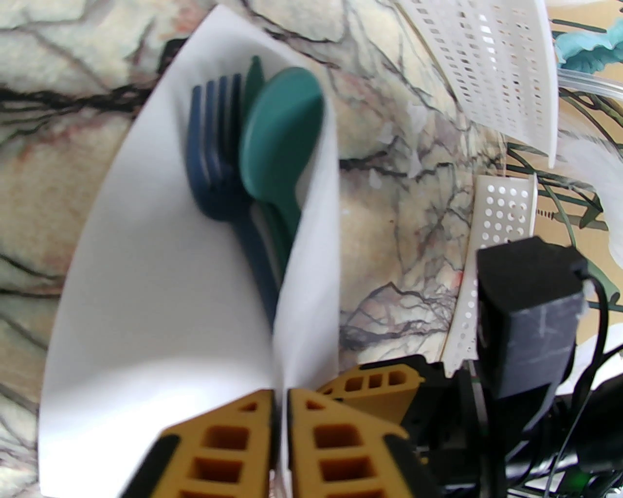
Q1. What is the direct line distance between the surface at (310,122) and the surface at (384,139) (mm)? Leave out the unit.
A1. 88

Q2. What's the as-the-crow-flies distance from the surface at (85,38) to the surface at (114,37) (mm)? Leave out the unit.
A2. 9

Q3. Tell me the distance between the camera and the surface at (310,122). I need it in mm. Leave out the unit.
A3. 105

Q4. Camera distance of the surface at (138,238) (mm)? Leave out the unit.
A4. 92

